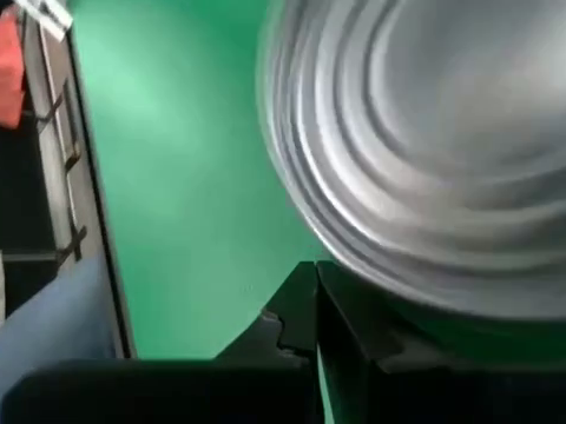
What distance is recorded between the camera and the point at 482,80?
8.9cm

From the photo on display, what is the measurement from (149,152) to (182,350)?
9.3 cm

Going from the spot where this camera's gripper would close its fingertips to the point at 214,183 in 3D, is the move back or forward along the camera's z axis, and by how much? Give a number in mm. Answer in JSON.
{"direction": "forward", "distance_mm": 45}

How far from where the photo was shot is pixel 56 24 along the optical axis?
0.827ft

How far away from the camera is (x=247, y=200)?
0.141 meters

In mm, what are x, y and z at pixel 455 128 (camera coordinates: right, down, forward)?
(41, -20, 91)

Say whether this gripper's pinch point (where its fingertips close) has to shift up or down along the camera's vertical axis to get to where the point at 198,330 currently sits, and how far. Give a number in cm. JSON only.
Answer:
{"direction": "down", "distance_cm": 2.9}

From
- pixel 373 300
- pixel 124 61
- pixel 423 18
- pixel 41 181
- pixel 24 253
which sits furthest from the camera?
pixel 41 181

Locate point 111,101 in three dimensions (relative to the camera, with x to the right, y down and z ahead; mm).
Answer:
(-94, -61, 212)

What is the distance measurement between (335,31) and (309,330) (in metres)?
0.082

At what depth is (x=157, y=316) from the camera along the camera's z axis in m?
0.173

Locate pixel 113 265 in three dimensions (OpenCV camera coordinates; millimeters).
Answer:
(-86, 27, 197)

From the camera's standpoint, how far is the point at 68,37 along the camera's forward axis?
25.2 centimetres

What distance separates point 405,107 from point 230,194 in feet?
0.241

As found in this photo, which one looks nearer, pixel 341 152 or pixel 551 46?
pixel 551 46

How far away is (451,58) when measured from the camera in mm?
93

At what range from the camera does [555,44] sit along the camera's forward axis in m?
0.081

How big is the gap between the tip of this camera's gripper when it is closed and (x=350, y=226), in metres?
0.017

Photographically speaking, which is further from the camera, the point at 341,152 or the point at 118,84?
the point at 118,84

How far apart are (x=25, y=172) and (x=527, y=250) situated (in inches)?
94.30

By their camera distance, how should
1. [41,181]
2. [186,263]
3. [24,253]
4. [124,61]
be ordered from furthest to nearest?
[41,181]
[24,253]
[124,61]
[186,263]

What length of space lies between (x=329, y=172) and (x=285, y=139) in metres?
0.018

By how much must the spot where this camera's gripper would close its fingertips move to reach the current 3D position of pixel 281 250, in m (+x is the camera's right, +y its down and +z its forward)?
(-0.011, -0.006, 0.020)

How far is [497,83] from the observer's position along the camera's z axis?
87 millimetres

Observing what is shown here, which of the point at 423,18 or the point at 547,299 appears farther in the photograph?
the point at 423,18

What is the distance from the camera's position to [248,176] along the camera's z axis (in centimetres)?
14.2

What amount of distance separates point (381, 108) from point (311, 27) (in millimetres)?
32
